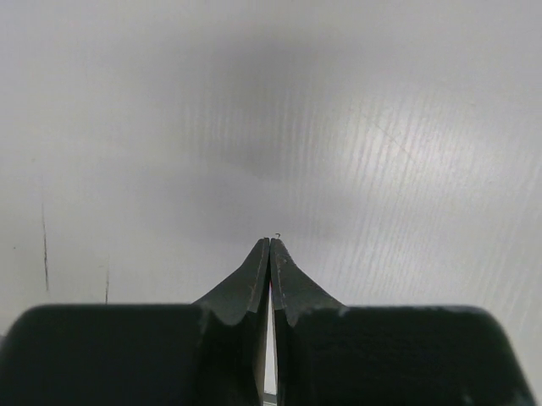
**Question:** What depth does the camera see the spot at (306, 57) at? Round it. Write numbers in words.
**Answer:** fifteen centimetres

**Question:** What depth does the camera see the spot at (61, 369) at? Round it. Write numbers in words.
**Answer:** three centimetres

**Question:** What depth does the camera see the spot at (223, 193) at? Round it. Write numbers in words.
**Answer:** eighteen centimetres

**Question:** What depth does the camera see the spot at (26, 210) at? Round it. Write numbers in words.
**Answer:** nineteen centimetres

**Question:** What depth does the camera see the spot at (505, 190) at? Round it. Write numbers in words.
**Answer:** sixteen centimetres

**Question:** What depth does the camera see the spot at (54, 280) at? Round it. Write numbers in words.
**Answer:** twenty centimetres

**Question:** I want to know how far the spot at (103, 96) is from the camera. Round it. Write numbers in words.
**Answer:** seventeen centimetres

